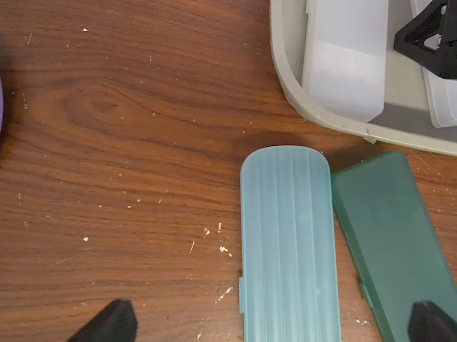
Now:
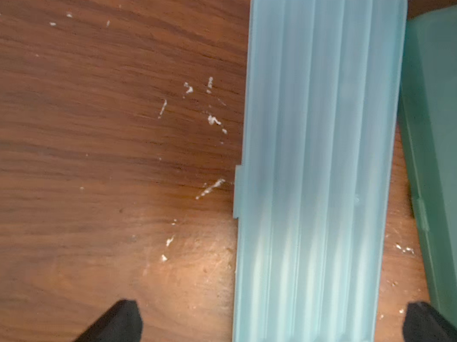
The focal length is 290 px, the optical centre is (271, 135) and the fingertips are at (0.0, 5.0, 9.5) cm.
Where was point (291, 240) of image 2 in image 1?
[278, 324]
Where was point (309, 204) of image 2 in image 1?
[286, 297]
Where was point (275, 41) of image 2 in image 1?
[255, 201]
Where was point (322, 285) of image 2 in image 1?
out of view
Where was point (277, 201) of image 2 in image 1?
[266, 298]
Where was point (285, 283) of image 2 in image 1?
out of view
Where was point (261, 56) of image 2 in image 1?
[249, 207]
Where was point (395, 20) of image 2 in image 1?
[324, 176]
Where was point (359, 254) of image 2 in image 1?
[325, 329]
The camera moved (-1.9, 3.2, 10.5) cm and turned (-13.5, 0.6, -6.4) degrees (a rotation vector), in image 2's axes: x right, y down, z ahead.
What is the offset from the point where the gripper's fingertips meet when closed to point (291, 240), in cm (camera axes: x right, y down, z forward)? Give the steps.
Match in image 1: (278, 324)
Lens distortion: small
With the camera's turn undone = (278, 324) rotated by (13.5, -0.6, 6.4) degrees = (259, 238)
Parallax in x = 259 - 291 = -32 px
Pixels from centre = 259 - 271 = -12 px
Depth = (focal length × move right - pixels from centre × move ahead) / parallax = (290 × (-1.9) - (-12) × 10.5) / (-32) = (-551 - (-126)) / (-32) = -425 / (-32) = 13.3 cm
Right of the camera ≈ 0.9 cm
Down from the camera ≈ 4.5 cm
Offset = (right, down, depth) - fingertips = (0.9, 4.5, 13.3) - (0.0, 5.0, 9.5) = (0.9, -0.5, 3.8) cm
Between the fingers? no
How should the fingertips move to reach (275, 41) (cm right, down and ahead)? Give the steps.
Match in image 1: (255, 201)
Lens distortion: small, but non-square pixels can throw off triangulation
Depth by eye ≈ 13.1 cm
Right of the camera ≈ 0.2 cm
Down from the camera ≈ -4.0 cm
Offset = (right, down, depth) - fingertips = (0.2, -4.0, 13.1) - (0.0, 5.0, 9.5) = (0.2, -9.0, 3.6) cm
Between the fingers? no
